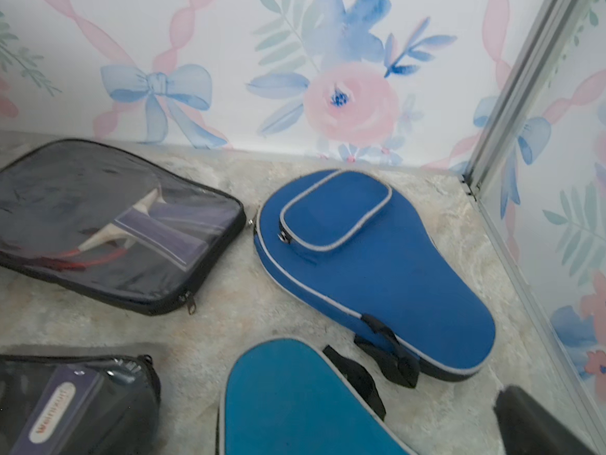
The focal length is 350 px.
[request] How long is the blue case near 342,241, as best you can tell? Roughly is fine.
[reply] It measures roughly 12 in.
